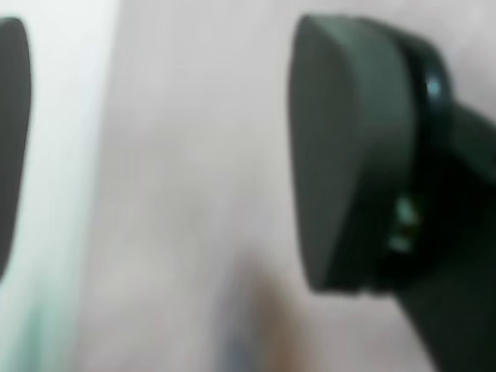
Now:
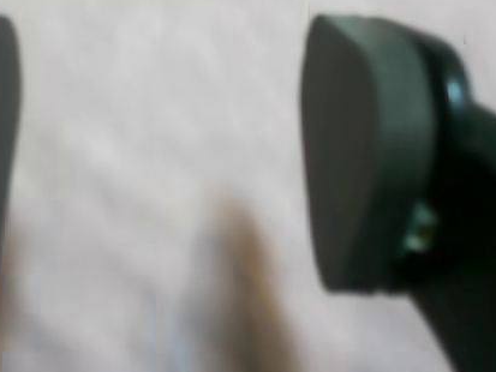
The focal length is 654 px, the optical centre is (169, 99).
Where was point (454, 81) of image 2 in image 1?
on the gripper
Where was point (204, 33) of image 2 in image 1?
out of view
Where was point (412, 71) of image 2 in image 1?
on the gripper
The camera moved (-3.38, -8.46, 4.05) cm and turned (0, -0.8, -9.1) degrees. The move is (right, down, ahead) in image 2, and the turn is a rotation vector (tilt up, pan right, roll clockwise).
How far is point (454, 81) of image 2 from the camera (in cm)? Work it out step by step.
Match in image 1: it moves with the camera, so can't triangulate
Depth by eye ≈ 8.1 cm
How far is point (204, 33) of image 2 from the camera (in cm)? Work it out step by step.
Match in image 1: out of view, so can't triangulate
Depth by eye ≈ 20.1 cm
